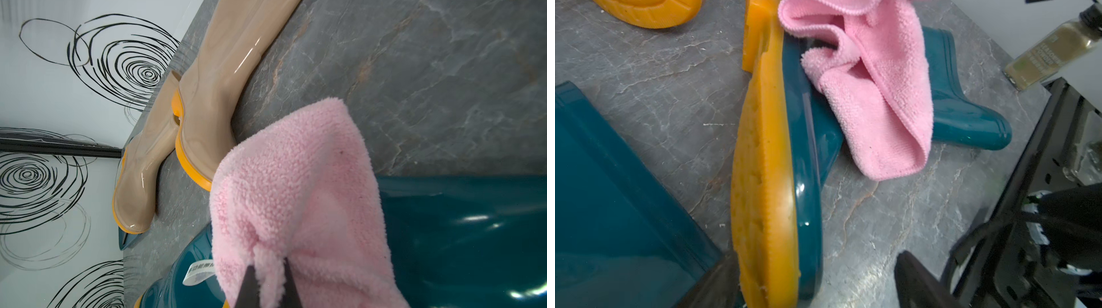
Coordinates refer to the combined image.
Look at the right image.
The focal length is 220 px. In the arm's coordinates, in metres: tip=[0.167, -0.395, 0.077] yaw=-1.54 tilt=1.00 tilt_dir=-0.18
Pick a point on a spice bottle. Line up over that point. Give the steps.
Spice bottle: pixel (1058, 48)
Going straight down, the gripper lands at: (818, 258)
Error right in the picture ≈ 0.328 m
Error up in the picture ≈ 0.225 m
Picture right, in the arm's axes = (cos(yaw), sin(yaw)) = (cos(-1.54), sin(-1.54)) = (0.031, -1.000)
Picture up, in the arm's axes = (-sin(yaw), cos(yaw)) = (1.000, 0.031)
Move = error right × picture right + error up × picture up = 0.328 × (0.031, -1.000) + 0.225 × (1.000, 0.031) = (0.235, -0.321) m
New position = tip + move = (0.167, -0.395) + (0.235, -0.321) = (0.402, -0.716) m
Length of the move = √(0.235² + (-0.321)²) = 0.398 m
Lined up to begin with (within 0.02 m)? 0.398 ≥ 0.02, so no
